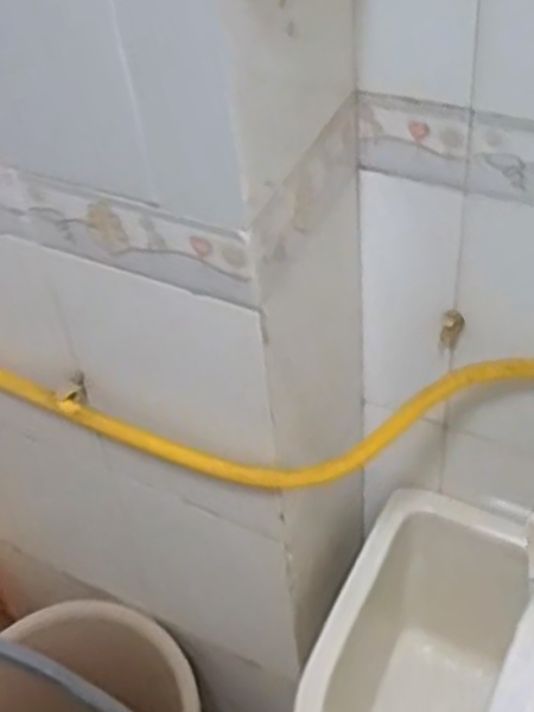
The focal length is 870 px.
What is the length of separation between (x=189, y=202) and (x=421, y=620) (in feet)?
2.43

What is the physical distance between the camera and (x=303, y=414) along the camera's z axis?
0.82 meters

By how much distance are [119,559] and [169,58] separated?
89.8cm

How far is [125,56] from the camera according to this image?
515 millimetres

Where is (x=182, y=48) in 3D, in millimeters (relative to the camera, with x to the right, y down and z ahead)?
(-49, -177, 483)

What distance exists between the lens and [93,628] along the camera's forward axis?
1.12 metres

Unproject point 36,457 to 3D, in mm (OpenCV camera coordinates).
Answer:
(-320, 137, 1221)

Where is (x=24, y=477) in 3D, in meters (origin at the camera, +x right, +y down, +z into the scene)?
(-0.340, 0.167, 1.239)

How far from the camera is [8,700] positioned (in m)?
1.32

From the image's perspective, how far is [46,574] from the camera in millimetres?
1281

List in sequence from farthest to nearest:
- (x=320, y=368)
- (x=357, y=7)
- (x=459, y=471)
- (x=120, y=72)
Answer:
(x=459, y=471) > (x=320, y=368) > (x=357, y=7) > (x=120, y=72)

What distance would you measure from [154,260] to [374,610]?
680mm

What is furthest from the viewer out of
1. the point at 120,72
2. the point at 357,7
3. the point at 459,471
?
the point at 459,471

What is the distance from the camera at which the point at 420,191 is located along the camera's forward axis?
0.72 metres

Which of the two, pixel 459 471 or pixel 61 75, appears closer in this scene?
pixel 61 75

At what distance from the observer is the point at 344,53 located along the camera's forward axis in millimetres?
619

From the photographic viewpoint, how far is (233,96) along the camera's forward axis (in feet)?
1.65

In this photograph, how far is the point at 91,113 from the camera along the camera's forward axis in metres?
0.58

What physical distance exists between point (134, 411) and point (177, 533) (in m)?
0.44

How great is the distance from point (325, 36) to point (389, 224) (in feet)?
0.75

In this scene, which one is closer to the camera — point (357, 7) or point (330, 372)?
point (357, 7)

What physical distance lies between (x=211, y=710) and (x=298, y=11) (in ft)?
3.39

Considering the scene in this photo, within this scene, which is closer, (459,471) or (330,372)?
(330,372)
